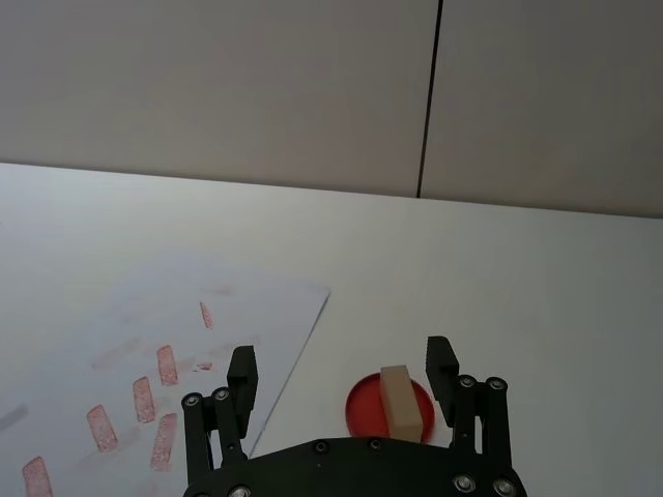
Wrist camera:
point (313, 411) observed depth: 32 centimeters.
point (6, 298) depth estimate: 41 centimeters.
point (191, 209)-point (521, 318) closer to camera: Point (521, 318).
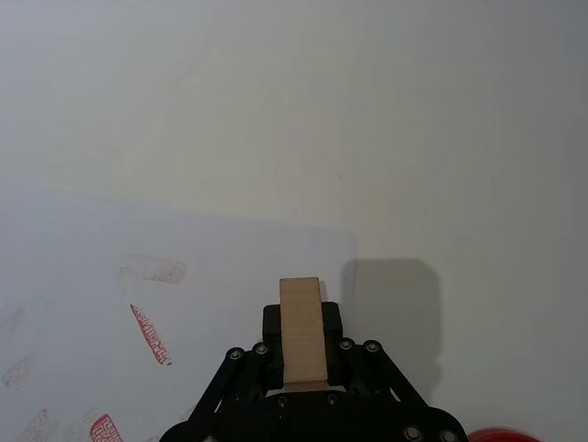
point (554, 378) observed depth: 19 centimeters.
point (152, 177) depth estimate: 23 centimeters.
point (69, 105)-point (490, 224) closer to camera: Point (490, 224).
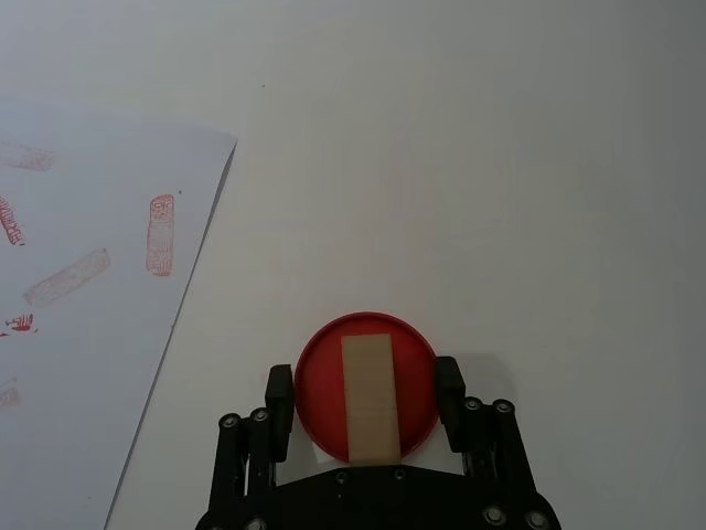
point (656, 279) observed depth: 23 centimeters.
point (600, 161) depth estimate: 25 centimeters.
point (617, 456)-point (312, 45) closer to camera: Point (617, 456).
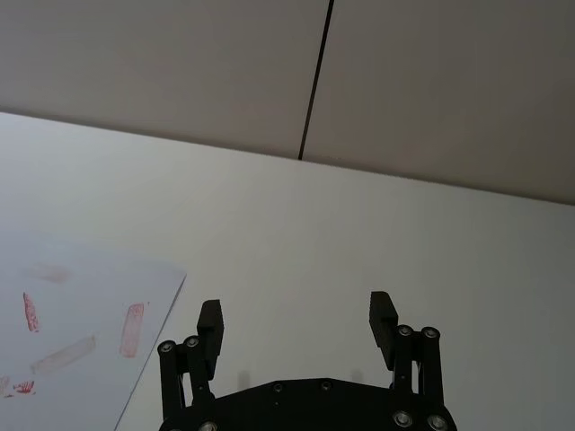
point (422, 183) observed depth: 46 centimeters.
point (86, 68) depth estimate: 41 centimeters.
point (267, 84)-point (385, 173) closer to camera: Point (267, 84).
